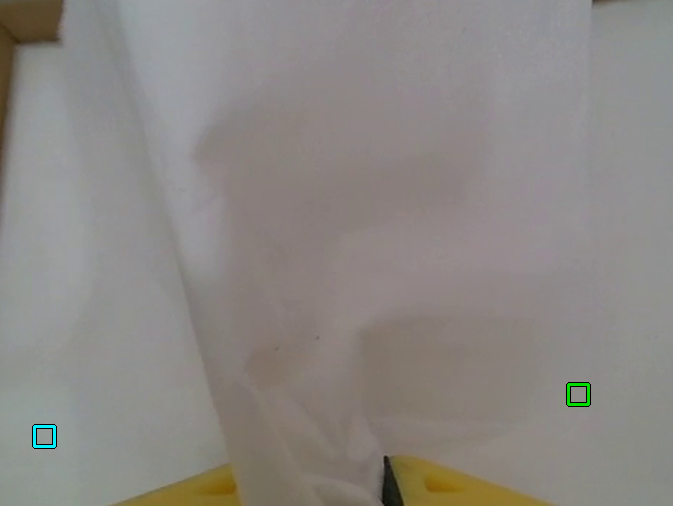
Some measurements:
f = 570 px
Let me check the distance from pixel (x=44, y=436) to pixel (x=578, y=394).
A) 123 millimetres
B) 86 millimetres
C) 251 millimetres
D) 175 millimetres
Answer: A
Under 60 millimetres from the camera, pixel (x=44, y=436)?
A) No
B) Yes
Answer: A
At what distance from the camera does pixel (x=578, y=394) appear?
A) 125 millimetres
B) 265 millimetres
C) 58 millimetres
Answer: A
